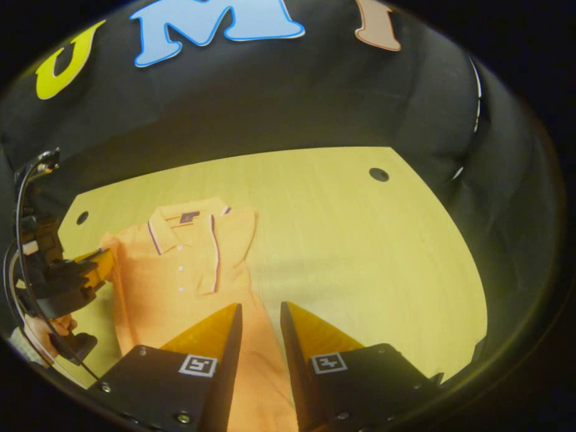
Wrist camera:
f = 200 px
less depth (the surface at (229,122) vs the surface at (110,311)) - The surface at (110,311).
the surface at (289,204) depth estimate - 16 inches.
est. distance the surface at (338,337) to the surface at (156,206) - 19 inches.
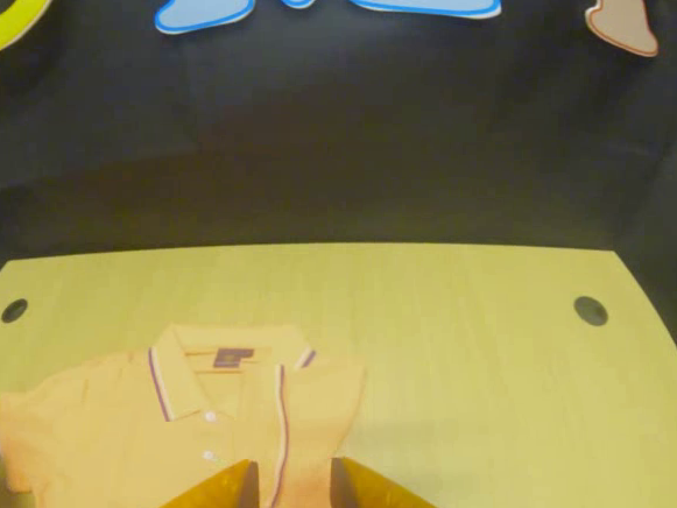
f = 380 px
less depth (the surface at (237,337) vs the surface at (114,451)) - The surface at (114,451).
the surface at (507,190) depth estimate - 19 inches.
est. distance the surface at (114,451) to the surface at (233,435) - 5 inches.
